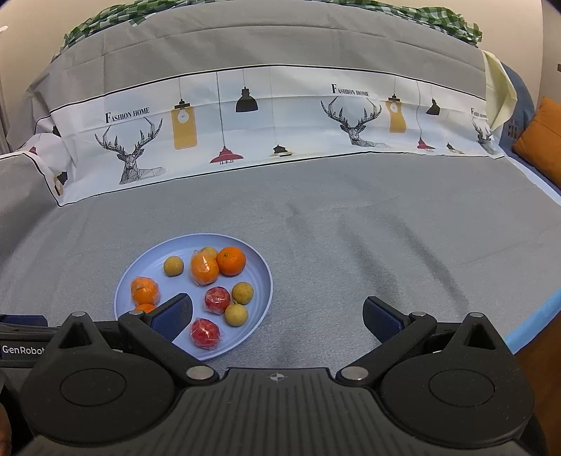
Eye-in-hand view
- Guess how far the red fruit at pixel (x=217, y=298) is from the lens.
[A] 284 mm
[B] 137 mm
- [A]
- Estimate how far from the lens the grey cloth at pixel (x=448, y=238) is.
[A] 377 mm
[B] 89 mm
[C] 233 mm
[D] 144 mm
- [A]
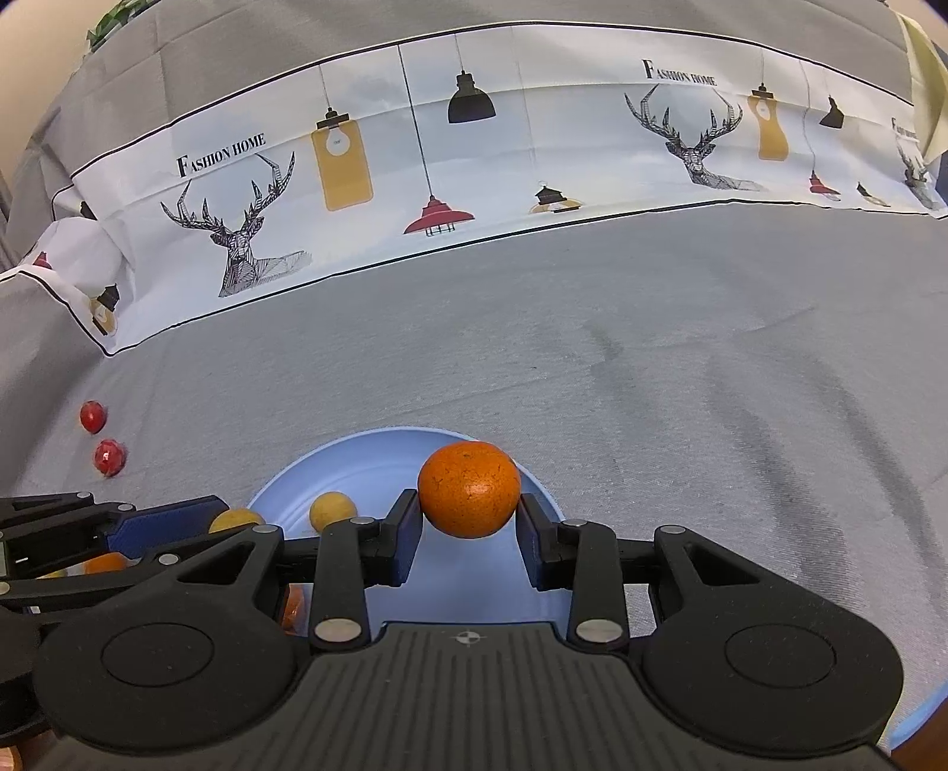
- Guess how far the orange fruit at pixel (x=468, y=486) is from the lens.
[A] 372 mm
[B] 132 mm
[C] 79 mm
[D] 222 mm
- [B]
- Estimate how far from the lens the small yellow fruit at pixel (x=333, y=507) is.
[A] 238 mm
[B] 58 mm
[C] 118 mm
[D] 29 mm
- [A]
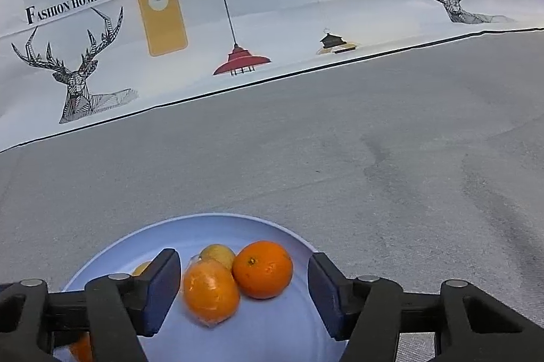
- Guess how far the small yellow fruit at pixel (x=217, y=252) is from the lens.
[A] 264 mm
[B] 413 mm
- [A]
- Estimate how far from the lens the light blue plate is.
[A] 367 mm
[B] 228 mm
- [B]
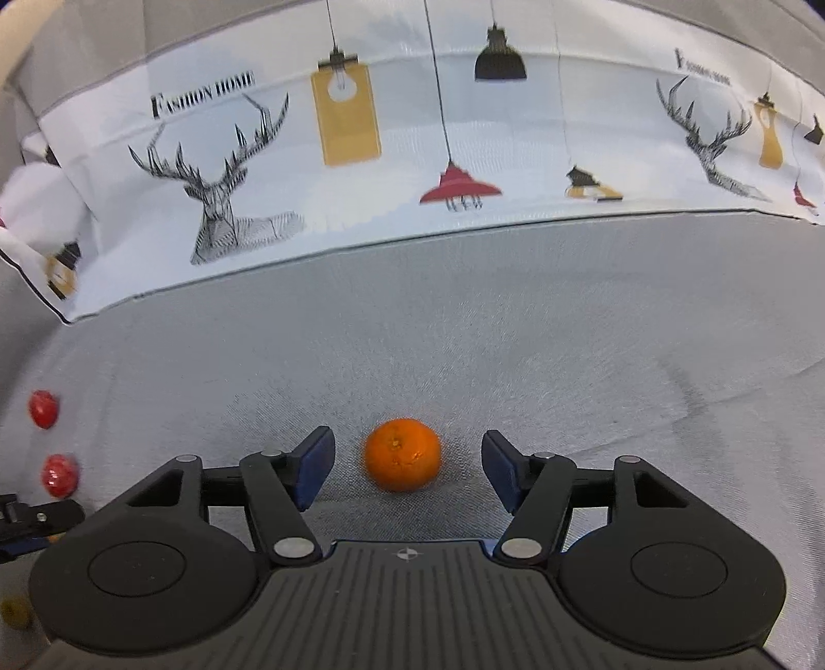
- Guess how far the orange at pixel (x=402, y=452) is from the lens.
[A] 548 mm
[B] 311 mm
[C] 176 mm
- [C]
